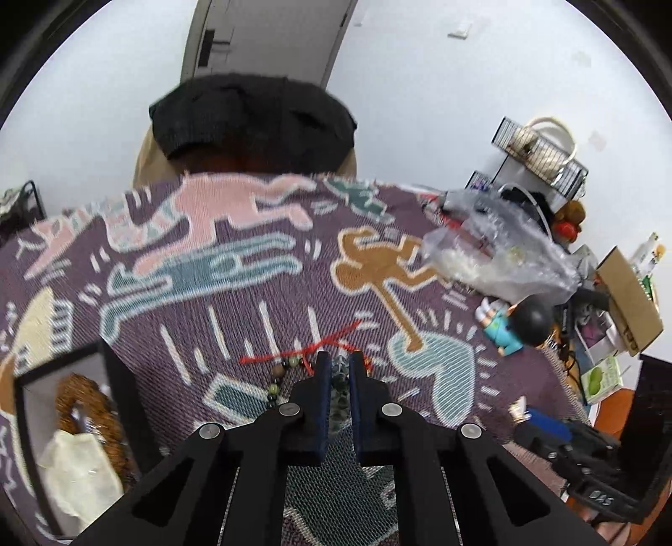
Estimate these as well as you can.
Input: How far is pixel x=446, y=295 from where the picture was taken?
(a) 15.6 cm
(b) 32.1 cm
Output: b
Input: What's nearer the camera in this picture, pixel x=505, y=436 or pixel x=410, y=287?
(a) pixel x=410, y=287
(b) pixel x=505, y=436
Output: b
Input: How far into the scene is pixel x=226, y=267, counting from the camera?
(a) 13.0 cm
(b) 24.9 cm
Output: b
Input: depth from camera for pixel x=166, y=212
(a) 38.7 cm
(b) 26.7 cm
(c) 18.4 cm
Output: b
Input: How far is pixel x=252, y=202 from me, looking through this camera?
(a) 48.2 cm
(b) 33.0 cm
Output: b
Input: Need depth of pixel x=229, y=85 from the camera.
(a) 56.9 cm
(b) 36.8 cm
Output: b
